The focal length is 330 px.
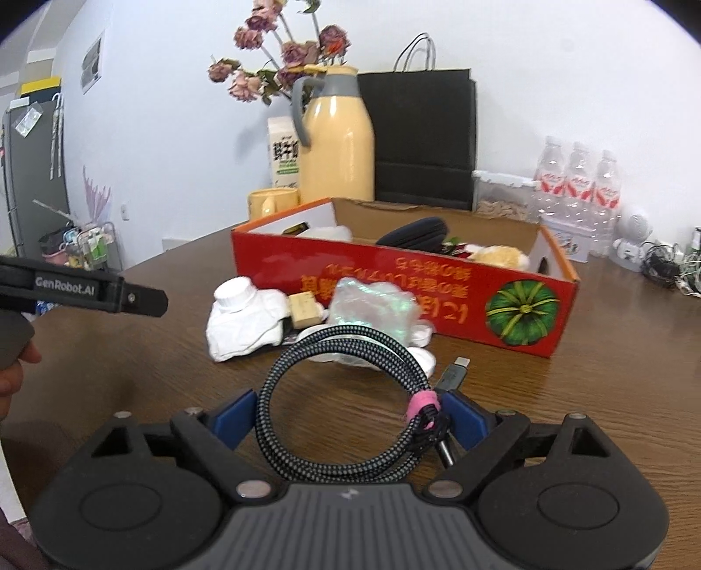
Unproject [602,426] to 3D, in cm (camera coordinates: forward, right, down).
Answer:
(16.5, 17.3, 7.5)

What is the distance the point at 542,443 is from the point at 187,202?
1.288m

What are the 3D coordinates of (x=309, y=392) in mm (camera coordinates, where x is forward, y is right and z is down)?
(211, -28, 50)

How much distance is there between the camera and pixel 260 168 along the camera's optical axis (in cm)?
86.5

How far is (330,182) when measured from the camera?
52.0cm

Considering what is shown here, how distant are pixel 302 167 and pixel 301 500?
1.869ft

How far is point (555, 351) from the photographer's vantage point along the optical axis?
246 mm

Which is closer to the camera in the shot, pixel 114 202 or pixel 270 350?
pixel 270 350

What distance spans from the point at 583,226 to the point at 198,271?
643mm

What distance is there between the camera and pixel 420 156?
0.561 meters

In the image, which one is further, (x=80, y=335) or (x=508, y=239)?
(x=508, y=239)

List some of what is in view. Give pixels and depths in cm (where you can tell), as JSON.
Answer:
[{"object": "coiled braided cable", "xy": [345, 404]}, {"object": "red cardboard box", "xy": [453, 292], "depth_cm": 24.7}]

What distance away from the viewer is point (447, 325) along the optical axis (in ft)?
0.863

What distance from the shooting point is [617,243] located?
0.495 metres

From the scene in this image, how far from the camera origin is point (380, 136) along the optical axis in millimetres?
583

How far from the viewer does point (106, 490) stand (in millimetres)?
44

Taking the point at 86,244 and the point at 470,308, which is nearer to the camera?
the point at 470,308

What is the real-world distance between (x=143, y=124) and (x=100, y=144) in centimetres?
57.5
